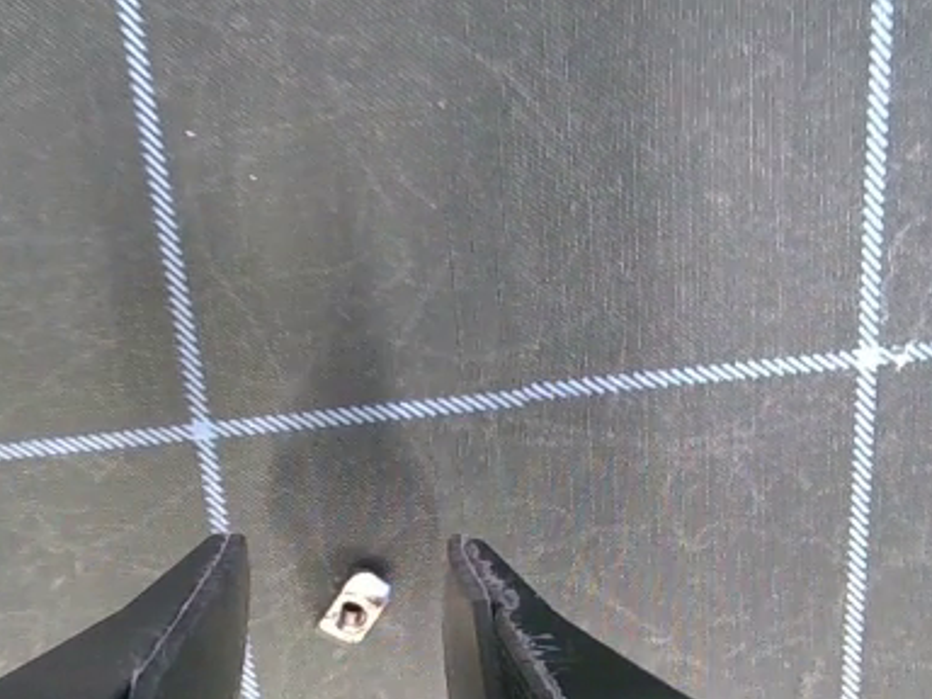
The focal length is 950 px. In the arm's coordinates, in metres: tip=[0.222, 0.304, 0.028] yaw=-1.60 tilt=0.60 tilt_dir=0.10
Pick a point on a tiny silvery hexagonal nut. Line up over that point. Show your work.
Tiny silvery hexagonal nut: at (360, 603)
Going straight down, the gripper lands at: (352, 534)
Gap right in the picture ≈ 0.002 m
Gap up in the picture ≈ -0.012 m
Picture right, in the arm's axes = (cos(yaw), sin(yaw)) = (cos(-1.60), sin(-1.60)) = (-0.029, -1.000)
Picture up, in the arm's axes = (-sin(yaw), cos(yaw)) = (1.000, -0.029)
Move = gap right · picture right + gap up · picture up = 0.002 · (-0.029, -1.000) + (-0.012) · (1.000, -0.029) = (-0.012, -0.002) m
New position = tip + move = (0.222, 0.304) + (-0.012, -0.002) = (0.210, 0.302) m
Length of the move = √((-0.012)² + (-0.002)²) = 0.012 m
Lined up before moving (within 0.02 m)? 0.012 < 0.02, so yes
